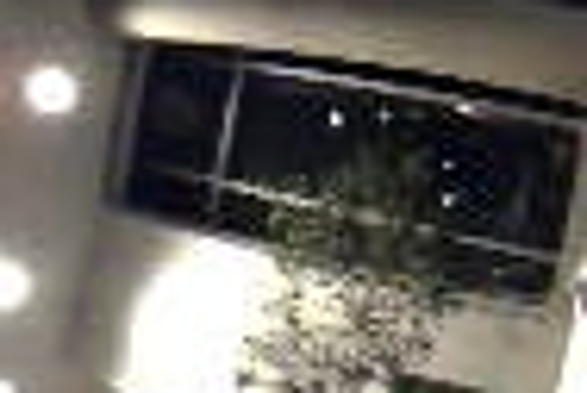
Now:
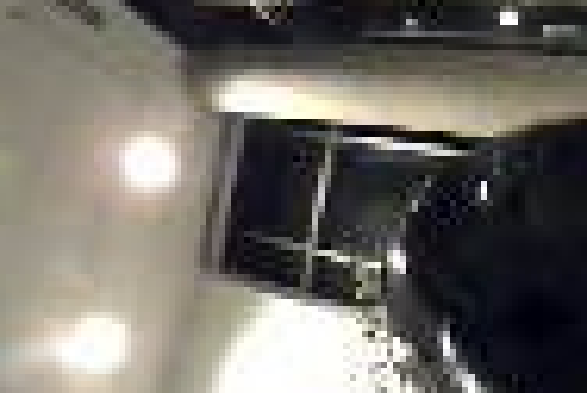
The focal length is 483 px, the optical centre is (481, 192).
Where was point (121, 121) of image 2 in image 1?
[24, 46]
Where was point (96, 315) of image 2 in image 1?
[1, 256]
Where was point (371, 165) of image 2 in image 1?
[279, 93]
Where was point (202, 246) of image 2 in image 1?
[105, 178]
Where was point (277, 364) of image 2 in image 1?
[187, 301]
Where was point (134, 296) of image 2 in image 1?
[37, 234]
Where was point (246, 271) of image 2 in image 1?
[149, 203]
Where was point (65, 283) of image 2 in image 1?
out of view
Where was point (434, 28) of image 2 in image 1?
out of view
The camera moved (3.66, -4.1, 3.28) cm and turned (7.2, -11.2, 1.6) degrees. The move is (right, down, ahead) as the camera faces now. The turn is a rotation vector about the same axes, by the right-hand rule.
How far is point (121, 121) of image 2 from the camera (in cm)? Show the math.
Match in image 1: (24, 46)
Lens distortion: too large to triangulate
Estimated depth ≈ 306.3 cm
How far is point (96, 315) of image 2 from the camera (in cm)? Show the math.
Match in image 1: (1, 256)
Lens distortion: too large to triangulate
Estimated depth ≈ 297.4 cm
